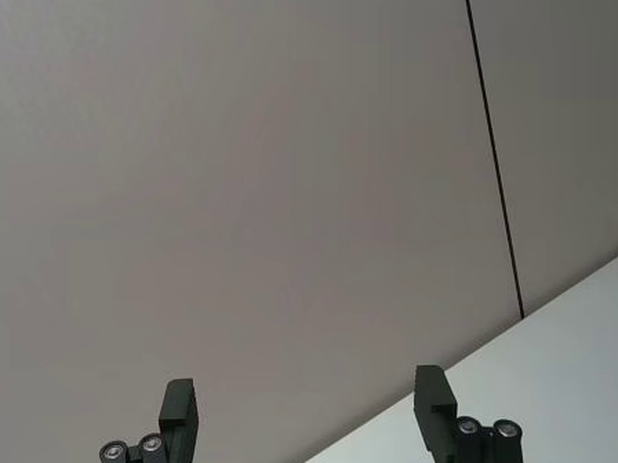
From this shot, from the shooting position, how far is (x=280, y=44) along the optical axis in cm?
38.5

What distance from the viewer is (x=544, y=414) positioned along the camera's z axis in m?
0.386

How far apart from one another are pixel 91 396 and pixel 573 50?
544mm

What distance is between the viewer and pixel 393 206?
0.468 m

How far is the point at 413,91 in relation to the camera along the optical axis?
17.98 inches

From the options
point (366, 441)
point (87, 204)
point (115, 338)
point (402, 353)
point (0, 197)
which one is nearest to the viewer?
point (0, 197)

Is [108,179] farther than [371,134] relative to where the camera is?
No

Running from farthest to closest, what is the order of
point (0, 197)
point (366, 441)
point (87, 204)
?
1. point (366, 441)
2. point (87, 204)
3. point (0, 197)

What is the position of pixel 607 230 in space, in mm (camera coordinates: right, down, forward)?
(345, -1, 649)

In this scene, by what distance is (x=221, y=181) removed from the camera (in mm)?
380

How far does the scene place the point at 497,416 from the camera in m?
0.391

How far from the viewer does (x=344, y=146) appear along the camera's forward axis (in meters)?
0.430

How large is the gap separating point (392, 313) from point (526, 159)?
0.210m

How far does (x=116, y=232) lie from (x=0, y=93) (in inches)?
4.23

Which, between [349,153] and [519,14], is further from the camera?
[519,14]

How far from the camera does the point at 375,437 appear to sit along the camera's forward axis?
0.396 meters

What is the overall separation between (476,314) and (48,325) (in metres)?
0.395

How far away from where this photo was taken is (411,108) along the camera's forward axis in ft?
1.505

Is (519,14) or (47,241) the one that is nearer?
(47,241)

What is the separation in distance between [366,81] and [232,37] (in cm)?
11.8

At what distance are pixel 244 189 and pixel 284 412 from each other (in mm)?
189

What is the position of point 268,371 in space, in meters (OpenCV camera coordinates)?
(-0.033, 0.110, 0.430)

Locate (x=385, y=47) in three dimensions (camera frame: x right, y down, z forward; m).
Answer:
(0.061, -0.147, 0.434)
